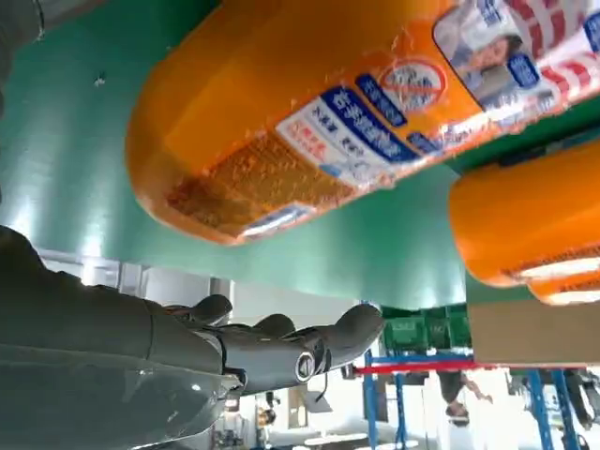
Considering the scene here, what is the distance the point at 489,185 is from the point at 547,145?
0.129 ft

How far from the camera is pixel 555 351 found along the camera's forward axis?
69.2cm

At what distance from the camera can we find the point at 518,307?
747 millimetres

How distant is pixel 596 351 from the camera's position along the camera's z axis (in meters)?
0.654

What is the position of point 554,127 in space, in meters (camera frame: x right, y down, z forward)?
(0.143, -0.055, 0.235)

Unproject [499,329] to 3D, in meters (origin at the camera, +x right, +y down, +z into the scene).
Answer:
(0.365, 0.193, 0.762)

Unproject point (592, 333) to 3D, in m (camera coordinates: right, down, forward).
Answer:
(0.463, 0.172, 0.661)

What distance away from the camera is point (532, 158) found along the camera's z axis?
0.802 feet

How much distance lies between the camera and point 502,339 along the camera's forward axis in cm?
75.3

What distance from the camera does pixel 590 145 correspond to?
223 millimetres

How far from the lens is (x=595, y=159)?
0.214 metres

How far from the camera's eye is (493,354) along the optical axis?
75.9 cm

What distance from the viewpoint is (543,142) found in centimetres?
25.0
